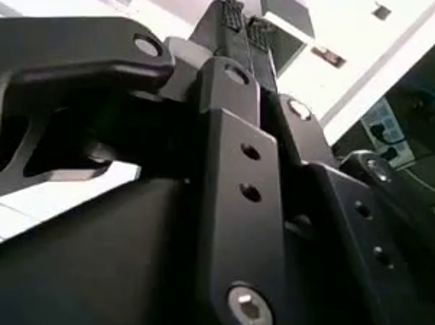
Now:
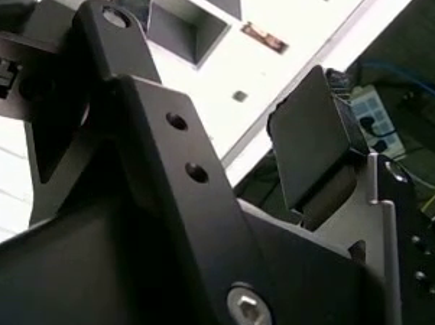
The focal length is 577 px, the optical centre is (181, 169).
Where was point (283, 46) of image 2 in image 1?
[341, 61]
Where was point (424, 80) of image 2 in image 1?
[434, 89]
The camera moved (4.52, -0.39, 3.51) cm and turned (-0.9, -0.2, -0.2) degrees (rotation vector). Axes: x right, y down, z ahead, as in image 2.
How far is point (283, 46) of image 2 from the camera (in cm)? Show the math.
Match in image 1: (341, 61)
Lens distortion: small
Corrected for the turn = (341, 61) rotated by (0.9, 0.2, 0.2) degrees = (344, 52)
Parallax in x = 344 − 283 = 61 px
Pixels from centre = 344 − 181 = 163 px
Depth = (focal length × move right − pixels from centre × move ahead) / parallax = (577 × 4.52 − 163 × 3.51) / 61 = (2608.04 − 572.13) / 61 = 2035.91 / 61 = 33.4 cm
